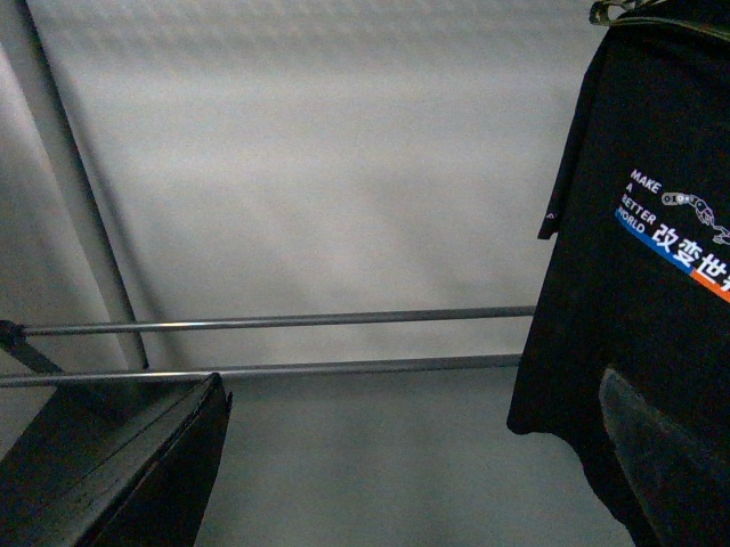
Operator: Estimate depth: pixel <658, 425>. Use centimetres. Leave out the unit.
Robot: 8.1
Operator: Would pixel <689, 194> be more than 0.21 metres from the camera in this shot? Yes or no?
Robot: Yes
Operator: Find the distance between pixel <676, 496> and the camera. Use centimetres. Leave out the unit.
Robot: 7.8
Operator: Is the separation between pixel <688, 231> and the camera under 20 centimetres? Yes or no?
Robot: No
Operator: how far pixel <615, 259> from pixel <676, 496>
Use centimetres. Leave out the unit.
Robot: 64.1
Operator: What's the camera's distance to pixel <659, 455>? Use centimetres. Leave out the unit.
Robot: 8.1
